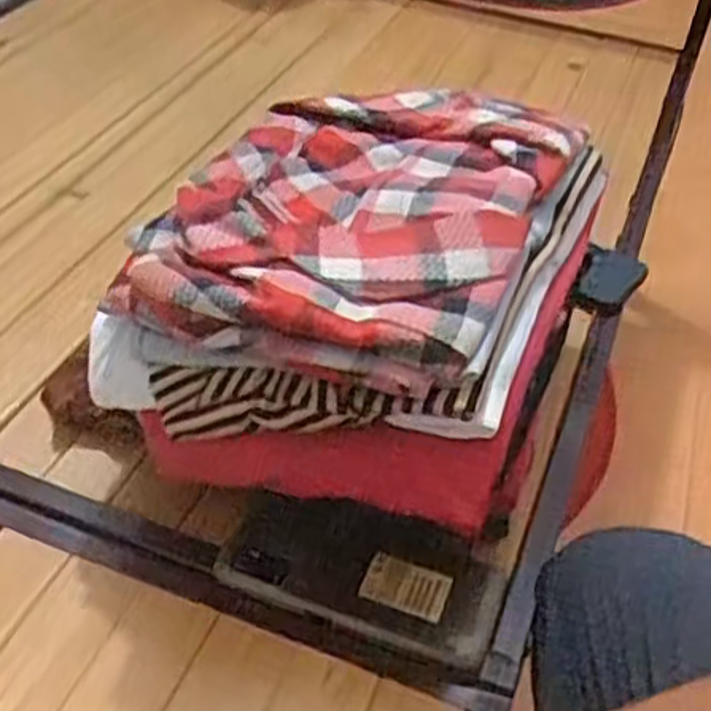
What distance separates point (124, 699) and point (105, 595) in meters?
0.064

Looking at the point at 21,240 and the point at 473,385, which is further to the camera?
the point at 21,240

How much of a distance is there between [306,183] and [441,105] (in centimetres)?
13.6

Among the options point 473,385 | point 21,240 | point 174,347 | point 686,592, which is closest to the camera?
point 473,385

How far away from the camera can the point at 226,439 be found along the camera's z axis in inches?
19.83

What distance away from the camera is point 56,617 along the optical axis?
0.542 meters

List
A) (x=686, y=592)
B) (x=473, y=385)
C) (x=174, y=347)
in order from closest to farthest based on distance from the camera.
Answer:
(x=473, y=385)
(x=174, y=347)
(x=686, y=592)

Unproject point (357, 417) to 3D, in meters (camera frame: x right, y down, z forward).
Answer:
(0.001, 0.031, 0.481)

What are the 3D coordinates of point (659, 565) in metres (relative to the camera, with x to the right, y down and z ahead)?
(0.178, 0.123, 0.570)

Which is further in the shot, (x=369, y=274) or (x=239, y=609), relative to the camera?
(x=239, y=609)

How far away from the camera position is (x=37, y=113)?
111.2 centimetres

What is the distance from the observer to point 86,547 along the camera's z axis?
22.61 inches

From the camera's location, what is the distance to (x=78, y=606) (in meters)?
0.546

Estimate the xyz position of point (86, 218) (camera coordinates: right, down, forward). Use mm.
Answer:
(-236, -120, 841)

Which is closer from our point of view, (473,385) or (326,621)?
(473,385)

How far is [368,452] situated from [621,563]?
18.9 cm

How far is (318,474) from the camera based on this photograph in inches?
19.53

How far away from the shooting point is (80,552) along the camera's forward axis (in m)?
0.572

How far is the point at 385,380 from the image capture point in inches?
18.40

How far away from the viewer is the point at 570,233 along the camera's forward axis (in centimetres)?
60.2

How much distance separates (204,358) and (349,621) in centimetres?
17.2

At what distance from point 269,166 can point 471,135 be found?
0.131m

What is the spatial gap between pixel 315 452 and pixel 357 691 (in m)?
0.137
